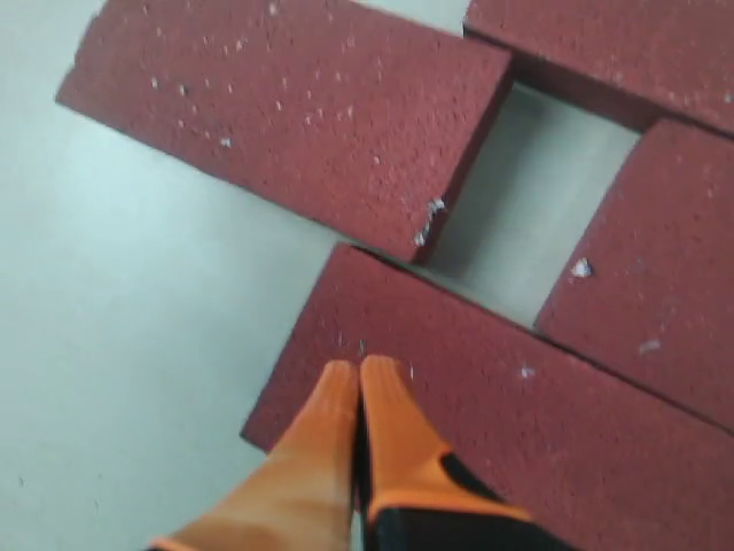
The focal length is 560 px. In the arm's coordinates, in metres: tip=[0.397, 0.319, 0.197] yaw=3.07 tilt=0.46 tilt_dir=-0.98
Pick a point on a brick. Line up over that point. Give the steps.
Brick: at (615, 470)
Spot straight below the gripper: (454, 319)
Error right in the image ≈ 0.073 m
Error up in the image ≈ -0.064 m
Image right, in the arm's axes = (cos(yaw), sin(yaw)) = (cos(3.07), sin(3.07)) = (-0.997, 0.072)
Image up, in the arm's axes = (-sin(yaw), cos(yaw)) = (-0.072, -0.997)
Move = error right × image right + error up × image up = 0.073 × (-0.997, 0.072) + (-0.064) × (-0.072, -0.997) = (-0.068, 0.069) m
New position = tip + move = (0.397, 0.319) + (-0.068, 0.069) = (0.329, 0.388) m
Distance to move = √((-0.068)² + 0.069²) = 0.097 m
Lined up before the move (within 0.02 m)? 0.097 ≥ 0.02, so no
